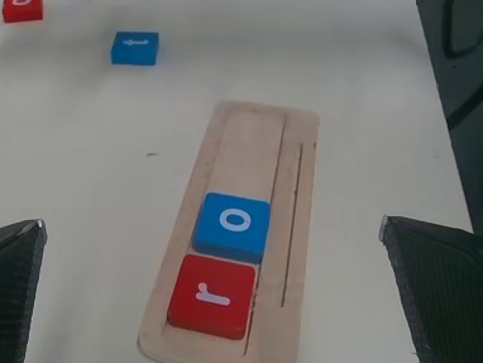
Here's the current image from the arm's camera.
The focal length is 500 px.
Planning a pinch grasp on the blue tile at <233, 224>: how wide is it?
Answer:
Just about 2.8 centimeters.
